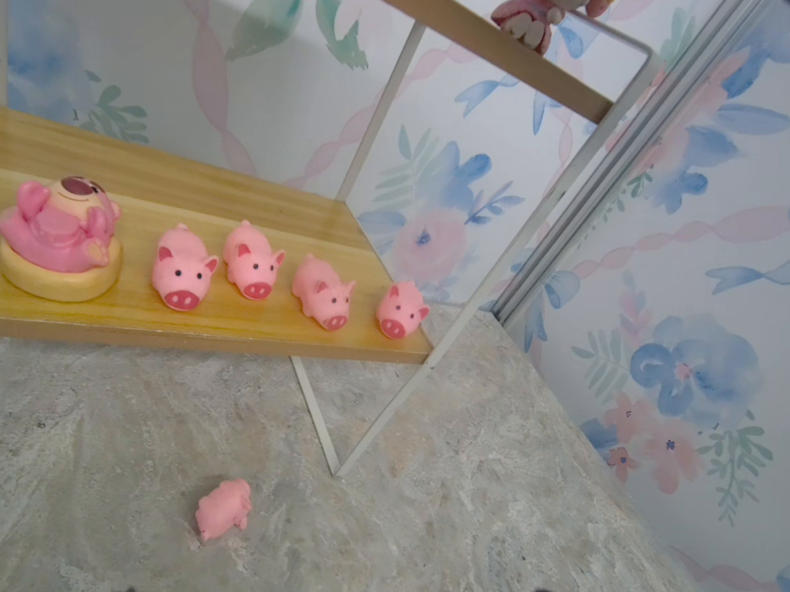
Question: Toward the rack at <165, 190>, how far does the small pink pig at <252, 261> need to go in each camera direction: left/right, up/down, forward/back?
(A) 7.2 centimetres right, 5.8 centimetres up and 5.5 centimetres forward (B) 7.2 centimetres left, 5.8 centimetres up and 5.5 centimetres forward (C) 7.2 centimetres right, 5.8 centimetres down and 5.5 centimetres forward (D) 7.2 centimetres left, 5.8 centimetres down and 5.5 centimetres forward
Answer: B

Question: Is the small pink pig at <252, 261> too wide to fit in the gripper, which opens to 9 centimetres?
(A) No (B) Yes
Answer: A

